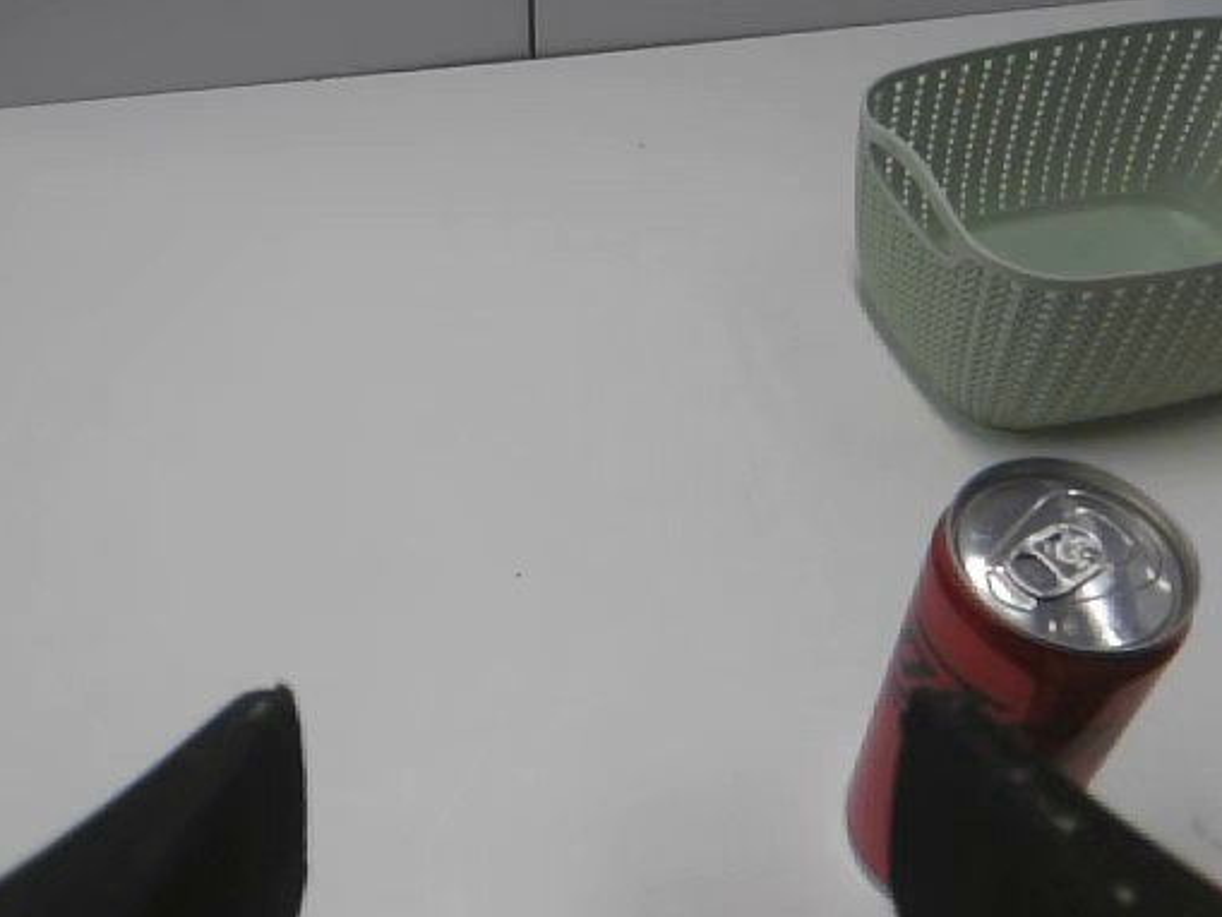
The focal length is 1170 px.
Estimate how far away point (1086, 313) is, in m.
0.388
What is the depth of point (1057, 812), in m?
0.092
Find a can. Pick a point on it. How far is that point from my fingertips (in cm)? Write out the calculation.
Where the fingertips would meet: at (597, 784), depth ≈ 12.0 cm
Can: at (1057, 589), depth ≈ 25.4 cm
Ahead = object depth − fingertip depth = 25.4 − 12.0 = 13.4 cm
Right of the fingertips ≈ 10.1 cm
Down from the fingertips ≈ -0.6 cm
Total distance = √(ahead² + right² + down²) = √(13.4² + 10.1² + (-0.6)²) = 16.8 cm
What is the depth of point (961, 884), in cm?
10.1
